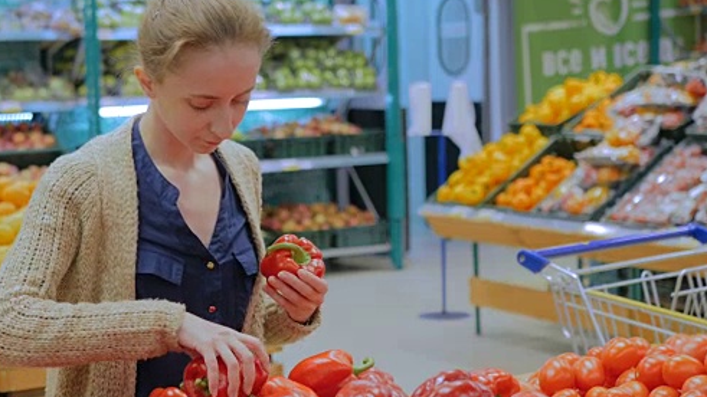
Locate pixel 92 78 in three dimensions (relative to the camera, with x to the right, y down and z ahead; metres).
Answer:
(-1.64, -0.76, 8.03)

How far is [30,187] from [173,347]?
3.17 meters

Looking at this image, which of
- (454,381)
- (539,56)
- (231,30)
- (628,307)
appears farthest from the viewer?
(539,56)

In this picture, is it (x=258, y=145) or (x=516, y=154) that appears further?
(x=258, y=145)

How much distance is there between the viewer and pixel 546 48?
10868 mm

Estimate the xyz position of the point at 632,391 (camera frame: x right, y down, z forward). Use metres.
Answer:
(0.54, 0.37, 2.45)

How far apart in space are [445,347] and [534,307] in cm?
51

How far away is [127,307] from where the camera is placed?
2.09 meters

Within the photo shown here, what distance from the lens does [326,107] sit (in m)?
9.71

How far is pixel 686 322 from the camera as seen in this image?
133 inches

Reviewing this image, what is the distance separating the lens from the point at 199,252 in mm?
2331

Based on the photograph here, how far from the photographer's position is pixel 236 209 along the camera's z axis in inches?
96.6

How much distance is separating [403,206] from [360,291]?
1226mm

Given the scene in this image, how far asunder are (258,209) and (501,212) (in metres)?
4.02

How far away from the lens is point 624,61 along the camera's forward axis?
11.5m

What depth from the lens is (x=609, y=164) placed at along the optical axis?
6.17 m

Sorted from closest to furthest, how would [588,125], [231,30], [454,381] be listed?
[454,381], [231,30], [588,125]

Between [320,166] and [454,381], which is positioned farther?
[320,166]

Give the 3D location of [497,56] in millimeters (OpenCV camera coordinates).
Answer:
(1221, -1203, 10735)

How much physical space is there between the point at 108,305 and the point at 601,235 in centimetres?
401

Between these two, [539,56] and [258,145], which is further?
[539,56]

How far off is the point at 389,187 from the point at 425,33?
257 centimetres

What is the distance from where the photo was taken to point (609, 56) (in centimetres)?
1137
